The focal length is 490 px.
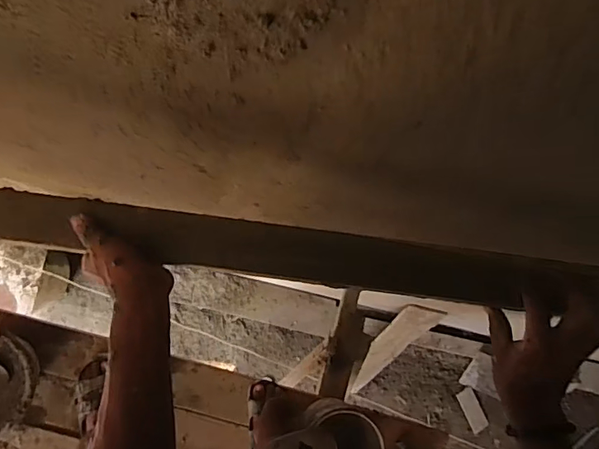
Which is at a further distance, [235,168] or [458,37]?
[235,168]

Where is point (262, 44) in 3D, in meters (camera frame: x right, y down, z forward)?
(-0.024, -0.113, 0.318)

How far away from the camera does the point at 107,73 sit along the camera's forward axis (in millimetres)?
413

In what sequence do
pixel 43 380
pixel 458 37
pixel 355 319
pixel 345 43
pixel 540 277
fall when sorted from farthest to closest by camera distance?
pixel 355 319, pixel 43 380, pixel 540 277, pixel 345 43, pixel 458 37

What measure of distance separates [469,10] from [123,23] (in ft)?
0.72

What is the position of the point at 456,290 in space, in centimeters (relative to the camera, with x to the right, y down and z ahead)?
(17.0, 7.3, 53.7)

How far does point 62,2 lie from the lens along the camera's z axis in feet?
1.06

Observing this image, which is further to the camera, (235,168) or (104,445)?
(235,168)

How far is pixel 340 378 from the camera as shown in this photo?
1.35 metres

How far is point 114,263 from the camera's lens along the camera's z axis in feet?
1.52

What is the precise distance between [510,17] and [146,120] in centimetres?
38.6

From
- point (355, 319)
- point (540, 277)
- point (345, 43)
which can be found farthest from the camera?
point (355, 319)

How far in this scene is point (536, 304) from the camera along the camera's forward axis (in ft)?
1.61

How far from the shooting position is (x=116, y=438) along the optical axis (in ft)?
1.33

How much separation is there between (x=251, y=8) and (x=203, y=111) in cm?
18.8

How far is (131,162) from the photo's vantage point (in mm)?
711

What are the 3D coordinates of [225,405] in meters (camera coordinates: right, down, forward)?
(-0.191, 0.463, 1.218)

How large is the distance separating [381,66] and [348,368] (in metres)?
1.16

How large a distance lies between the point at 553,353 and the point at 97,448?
43.8 centimetres

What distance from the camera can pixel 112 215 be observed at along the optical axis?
0.51 metres

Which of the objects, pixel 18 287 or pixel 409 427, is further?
pixel 18 287

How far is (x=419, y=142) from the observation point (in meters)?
0.42

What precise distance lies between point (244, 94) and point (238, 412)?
101.0cm
